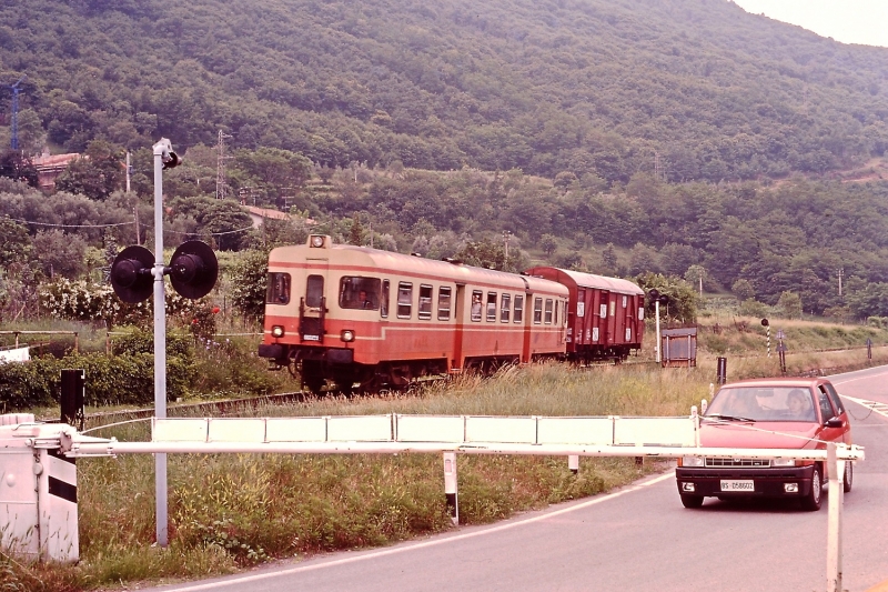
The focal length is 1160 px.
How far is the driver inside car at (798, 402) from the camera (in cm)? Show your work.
Edge pixels: (800, 388), (800, 420)
Real span: about 37.7 cm
Apparent span = 420 - 388 = 32 px
Distance from the camera = focal length * real span / apparent span = 1160 * 37.7 / 32 = 1366.6 cm
